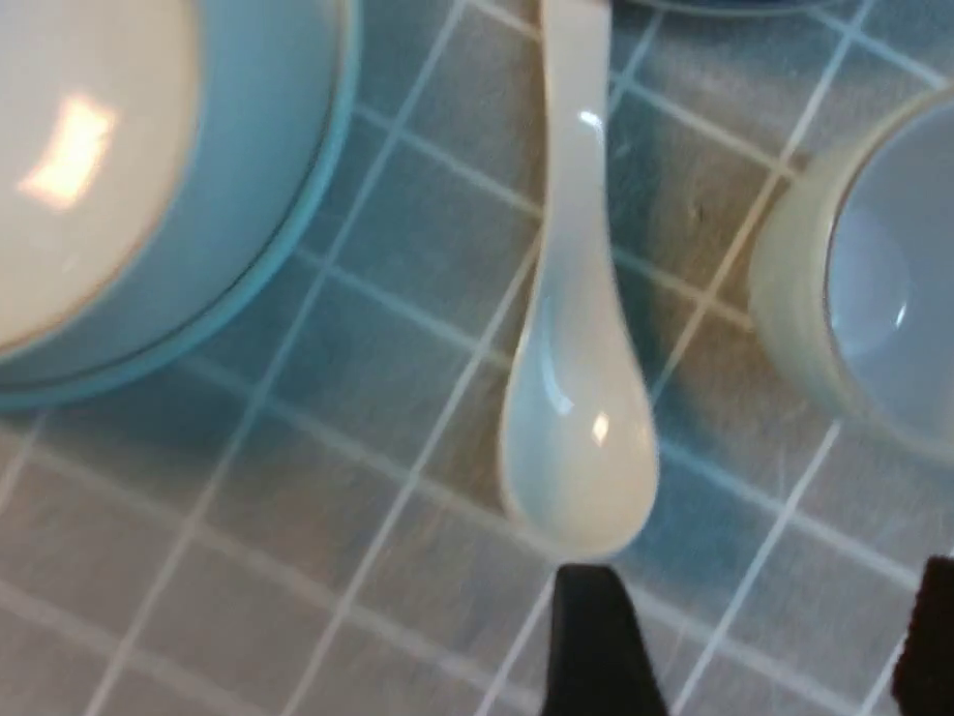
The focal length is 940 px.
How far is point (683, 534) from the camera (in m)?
0.262
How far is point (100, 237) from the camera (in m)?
0.217
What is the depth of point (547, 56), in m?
0.239
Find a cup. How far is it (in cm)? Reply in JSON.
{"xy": [927, 279], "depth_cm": 25.1}
